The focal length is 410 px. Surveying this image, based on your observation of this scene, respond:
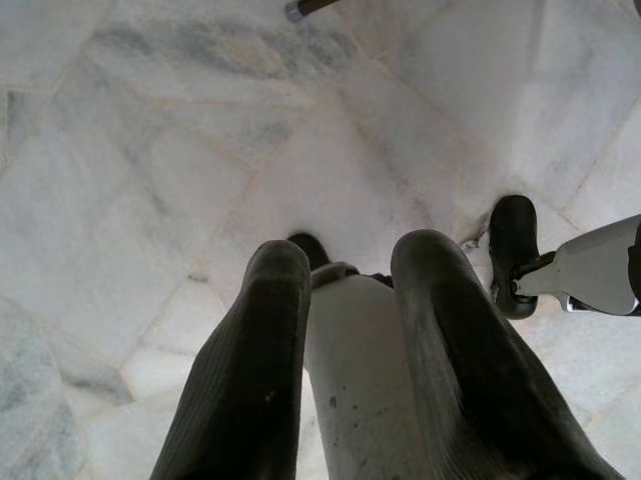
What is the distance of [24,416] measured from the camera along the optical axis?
25.32 inches

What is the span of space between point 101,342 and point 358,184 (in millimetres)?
471

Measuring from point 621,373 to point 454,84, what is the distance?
1.821 feet

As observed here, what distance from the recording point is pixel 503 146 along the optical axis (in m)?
0.626

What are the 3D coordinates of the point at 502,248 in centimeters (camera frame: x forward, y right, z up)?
(63.2, 27.9, -1.3)

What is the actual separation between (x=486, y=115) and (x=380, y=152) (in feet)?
0.572

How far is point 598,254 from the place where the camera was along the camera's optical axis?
415mm

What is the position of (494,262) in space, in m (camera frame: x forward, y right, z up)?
(0.642, 0.271, -0.035)

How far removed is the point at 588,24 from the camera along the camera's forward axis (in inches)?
24.27

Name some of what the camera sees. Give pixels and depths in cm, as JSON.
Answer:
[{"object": "marble floor", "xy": [150, 180], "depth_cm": 61.4}]

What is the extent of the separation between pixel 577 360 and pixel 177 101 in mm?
761

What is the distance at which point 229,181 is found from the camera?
2.019ft

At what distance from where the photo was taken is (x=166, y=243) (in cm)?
62.2

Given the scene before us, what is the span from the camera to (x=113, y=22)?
0.596 metres

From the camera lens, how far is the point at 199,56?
60.2 cm
